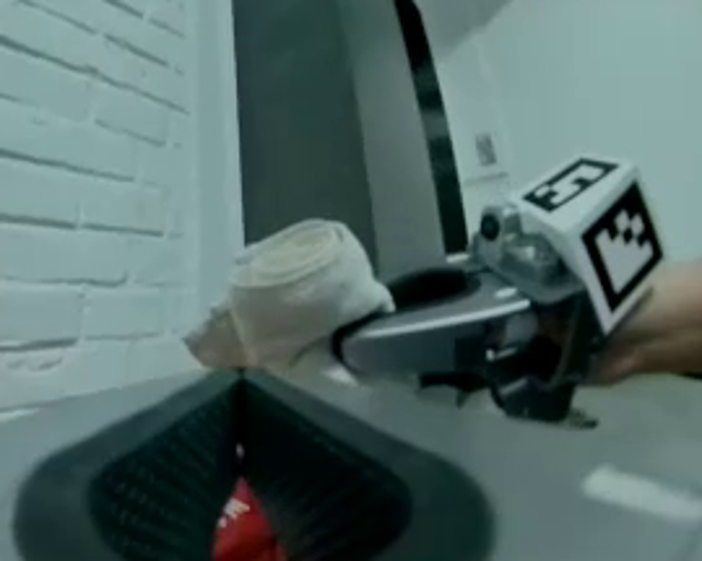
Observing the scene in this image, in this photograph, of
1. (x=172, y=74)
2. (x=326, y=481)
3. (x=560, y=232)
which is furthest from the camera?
(x=172, y=74)

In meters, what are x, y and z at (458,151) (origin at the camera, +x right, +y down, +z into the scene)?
(0.774, -0.850, 2.700)

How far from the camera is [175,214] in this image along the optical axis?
1.570 feet

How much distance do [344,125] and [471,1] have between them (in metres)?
2.897

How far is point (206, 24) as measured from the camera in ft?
1.692

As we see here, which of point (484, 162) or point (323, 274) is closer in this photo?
point (323, 274)

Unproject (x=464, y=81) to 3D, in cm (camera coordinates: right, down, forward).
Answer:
(87.4, -135.2, 264.1)

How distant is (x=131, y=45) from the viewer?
395 millimetres

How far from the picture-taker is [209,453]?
0.095 metres

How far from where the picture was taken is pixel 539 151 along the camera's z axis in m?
2.527

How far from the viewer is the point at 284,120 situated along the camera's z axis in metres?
0.515

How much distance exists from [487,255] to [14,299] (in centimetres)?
40.0

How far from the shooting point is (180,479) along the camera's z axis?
81mm

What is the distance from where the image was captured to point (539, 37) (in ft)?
7.971

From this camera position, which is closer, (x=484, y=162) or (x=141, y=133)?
(x=141, y=133)

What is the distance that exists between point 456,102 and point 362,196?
8.482 ft

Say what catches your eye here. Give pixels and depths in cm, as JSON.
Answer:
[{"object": "cloth", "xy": [297, 289], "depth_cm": 18.3}]

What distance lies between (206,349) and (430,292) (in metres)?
0.147
